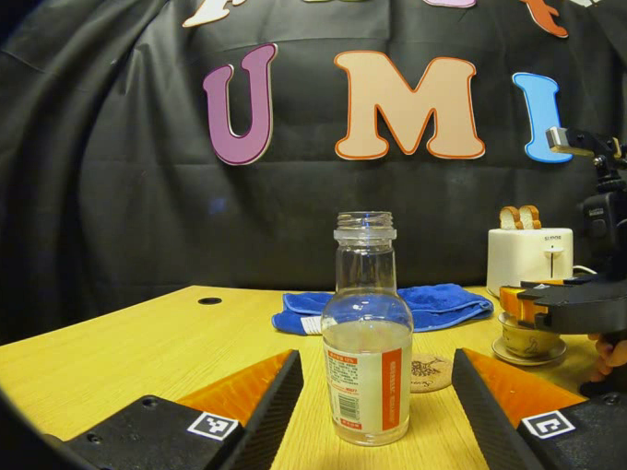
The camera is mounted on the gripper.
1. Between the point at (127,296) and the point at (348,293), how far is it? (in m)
0.833m
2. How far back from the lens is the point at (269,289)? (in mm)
697mm
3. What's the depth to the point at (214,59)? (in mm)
627mm
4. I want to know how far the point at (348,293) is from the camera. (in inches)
6.8in
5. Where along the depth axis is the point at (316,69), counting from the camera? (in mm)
580mm
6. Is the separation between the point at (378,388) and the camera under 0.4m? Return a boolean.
true
